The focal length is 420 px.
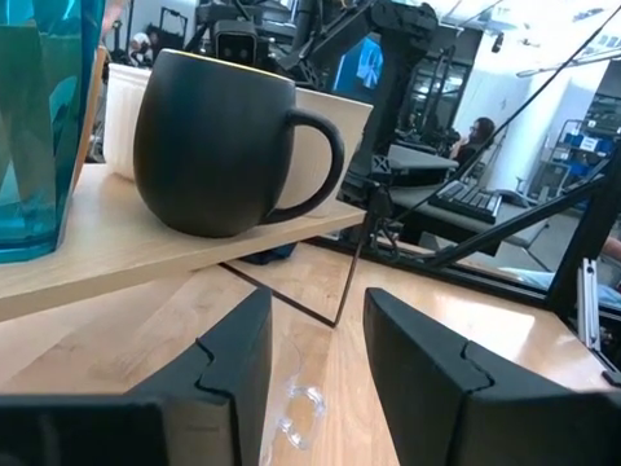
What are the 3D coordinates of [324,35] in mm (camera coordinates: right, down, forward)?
(18, -282, 603)

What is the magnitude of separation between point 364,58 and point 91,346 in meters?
1.09

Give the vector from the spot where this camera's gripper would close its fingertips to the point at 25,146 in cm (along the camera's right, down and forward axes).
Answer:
(-12.9, -5.9, 6.7)

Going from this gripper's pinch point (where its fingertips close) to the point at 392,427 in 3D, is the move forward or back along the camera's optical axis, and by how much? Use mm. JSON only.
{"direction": "back", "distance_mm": 21}

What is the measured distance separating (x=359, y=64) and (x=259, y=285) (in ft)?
2.83

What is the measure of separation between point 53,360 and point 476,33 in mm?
5199

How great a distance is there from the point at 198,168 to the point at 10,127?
9.4cm

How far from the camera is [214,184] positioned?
9.60 inches

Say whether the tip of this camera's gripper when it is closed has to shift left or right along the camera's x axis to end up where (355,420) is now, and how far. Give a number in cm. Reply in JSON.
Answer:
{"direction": "right", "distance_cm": 3.6}

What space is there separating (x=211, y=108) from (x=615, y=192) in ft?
2.35

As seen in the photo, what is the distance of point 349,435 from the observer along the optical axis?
1.143ft

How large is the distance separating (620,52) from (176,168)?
5357 millimetres

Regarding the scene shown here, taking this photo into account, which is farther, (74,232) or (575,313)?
(575,313)

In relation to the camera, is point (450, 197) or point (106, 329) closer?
point (106, 329)

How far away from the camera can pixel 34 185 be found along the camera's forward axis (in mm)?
185

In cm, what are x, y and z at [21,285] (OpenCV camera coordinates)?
(-12.6, 2.3, 17.2)

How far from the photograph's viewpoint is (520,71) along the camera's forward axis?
181.15 inches

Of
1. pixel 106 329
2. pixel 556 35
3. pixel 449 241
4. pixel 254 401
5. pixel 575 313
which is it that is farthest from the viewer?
pixel 556 35

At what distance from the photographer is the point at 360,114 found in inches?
14.16

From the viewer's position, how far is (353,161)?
2.394 feet

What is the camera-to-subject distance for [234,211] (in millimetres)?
260

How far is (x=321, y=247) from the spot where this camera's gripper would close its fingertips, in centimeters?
67.2

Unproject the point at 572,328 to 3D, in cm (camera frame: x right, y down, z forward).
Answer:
(42.7, 15.6, 71.2)

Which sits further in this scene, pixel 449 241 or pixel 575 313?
pixel 449 241

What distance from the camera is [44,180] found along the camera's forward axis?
188mm

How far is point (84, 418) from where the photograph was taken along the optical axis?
1.34 inches

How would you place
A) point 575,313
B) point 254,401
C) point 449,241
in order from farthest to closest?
point 449,241
point 575,313
point 254,401
